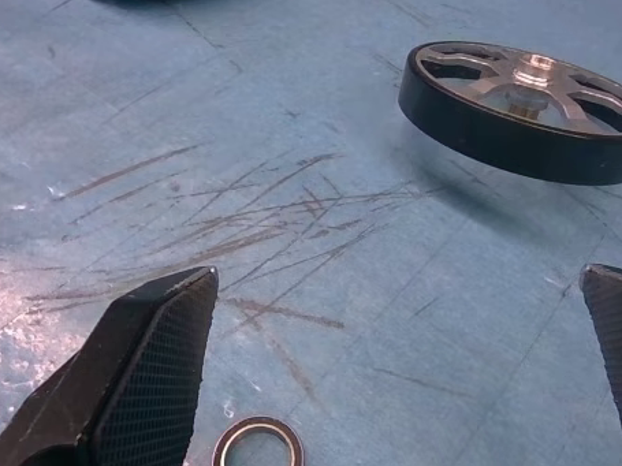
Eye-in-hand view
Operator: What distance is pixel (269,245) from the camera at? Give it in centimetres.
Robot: 16.7 centimetres or so.
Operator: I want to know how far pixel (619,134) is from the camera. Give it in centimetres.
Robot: It's roughly 14.8 centimetres from the lens.
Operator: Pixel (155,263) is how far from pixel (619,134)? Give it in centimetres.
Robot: roughly 14.0 centimetres
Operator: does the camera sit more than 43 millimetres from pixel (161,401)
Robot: Yes
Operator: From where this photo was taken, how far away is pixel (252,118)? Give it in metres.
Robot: Pixel (252,118) sits about 0.203 metres away.
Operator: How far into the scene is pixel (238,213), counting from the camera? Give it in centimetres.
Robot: Approximately 17.5 centimetres.
